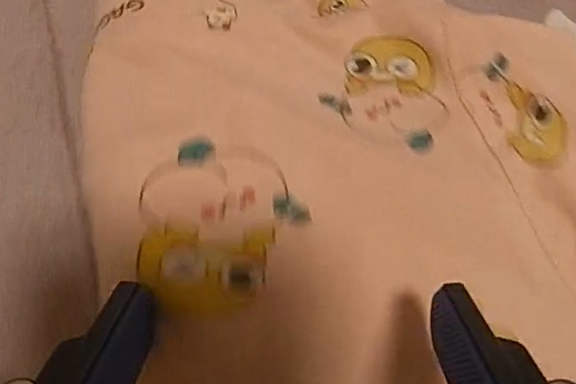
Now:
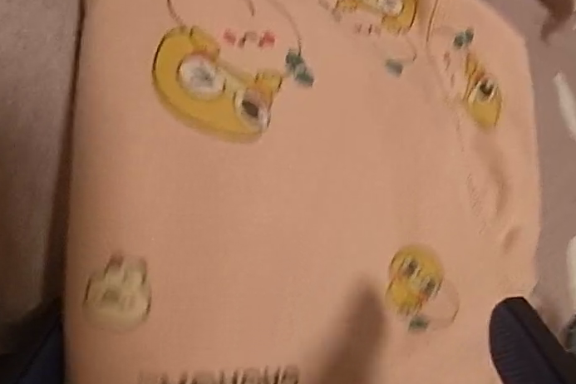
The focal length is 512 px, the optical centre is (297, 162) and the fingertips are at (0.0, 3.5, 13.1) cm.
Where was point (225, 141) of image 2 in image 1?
[220, 317]
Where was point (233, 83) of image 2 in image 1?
[218, 260]
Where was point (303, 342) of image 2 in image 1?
out of view
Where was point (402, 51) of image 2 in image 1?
[430, 114]
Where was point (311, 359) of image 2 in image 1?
out of view
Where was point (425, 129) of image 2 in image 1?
[469, 198]
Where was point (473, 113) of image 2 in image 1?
[527, 152]
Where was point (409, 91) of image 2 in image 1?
[442, 160]
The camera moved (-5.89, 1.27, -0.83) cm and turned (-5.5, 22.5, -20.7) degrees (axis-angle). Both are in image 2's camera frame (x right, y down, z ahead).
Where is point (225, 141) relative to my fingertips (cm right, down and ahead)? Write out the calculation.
Match in image 1: (220, 317)
Lens distortion: small
Corrected for the turn = (220, 317) rotated by (5.5, -22.5, 20.7) degrees = (-54, 205)
Shift in x = -54 - 225 = -279 px
Pixels from centre = -54 - 297 = -351 px
Depth = (focal length * move right - pixels from centre * move ahead) / shift = (512 * (-5.89) - (-351) * (-0.83)) / (-279) = (-3015.68 - 291.33) / (-279) = -3307.01 / (-279) = 11.9 cm
Right of the camera = (x - centre x) * depth / focal length = (225 - 297) * 11.9 / 512 = -1.7 cm
Down from the camera = (y - centre y) * depth / focal length = (141 - 162) * 11.9 / 512 = -0.5 cm
Offset = (right, down, depth) - fingertips = (-1.7, -0.5, 11.9) - (0.0, 3.5, 13.1) = (-1.7, -4.0, -1.2) cm
If I closed now, would that point be between the fingertips? no
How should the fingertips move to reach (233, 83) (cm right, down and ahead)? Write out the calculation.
Match in image 1: (218, 260)
Lens distortion: small
Corrected for the turn = (218, 260) rotated by (5.5, -22.5, 20.7) degrees = (-34, 143)
Shift in x = -34 - 233 = -267 px
Pixels from centre = -34 - 297 = -331 px
Depth = (focal length * move right - pixels from centre * move ahead) / shift = (512 * (-5.89) - (-331) * (-0.83)) / (-267) = (-3015.68 - 274.73) / (-267) = -3290.41 / (-267) = 12.3 cm
Right of the camera = (x - centre x) * depth / focal length = (233 - 297) * 12.3 / 512 = -1.5 cm
Down from the camera = (y - centre y) * depth / focal length = (83 - 162) * 12.3 / 512 = -1.9 cm
Offset = (right, down, depth) - fingertips = (-1.5, -1.9, 12.3) - (0.0, 3.5, 13.1) = (-1.5, -5.4, -0.8) cm
If I closed now, would that point be between the fingertips? no
